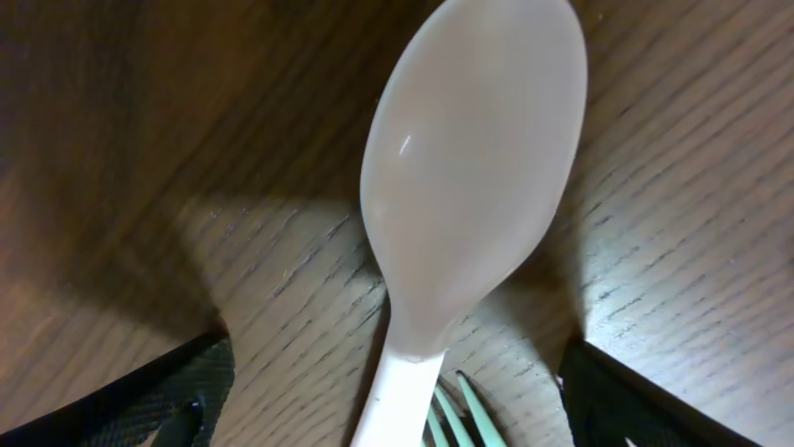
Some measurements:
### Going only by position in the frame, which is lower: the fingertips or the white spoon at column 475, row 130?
The fingertips.

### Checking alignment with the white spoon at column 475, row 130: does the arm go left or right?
Right.

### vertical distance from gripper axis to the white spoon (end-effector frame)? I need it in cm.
Up: 5.8 cm.

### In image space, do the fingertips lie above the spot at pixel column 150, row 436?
Yes.

